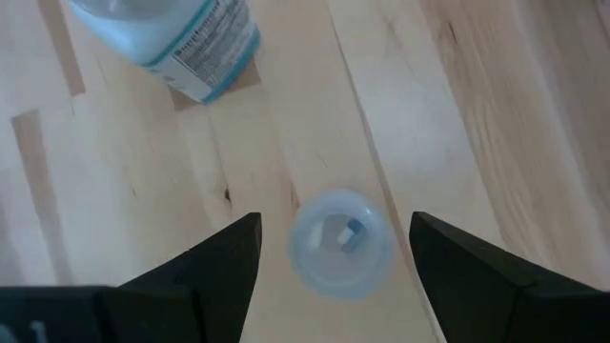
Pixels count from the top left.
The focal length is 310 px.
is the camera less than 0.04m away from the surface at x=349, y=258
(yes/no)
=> no
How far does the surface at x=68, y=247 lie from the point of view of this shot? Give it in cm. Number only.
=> 16.2
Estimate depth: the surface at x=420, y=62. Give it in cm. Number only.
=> 14.9
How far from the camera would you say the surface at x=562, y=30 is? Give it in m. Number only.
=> 0.143
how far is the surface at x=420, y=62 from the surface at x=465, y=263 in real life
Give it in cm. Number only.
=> 10.7
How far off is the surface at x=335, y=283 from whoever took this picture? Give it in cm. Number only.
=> 9.4
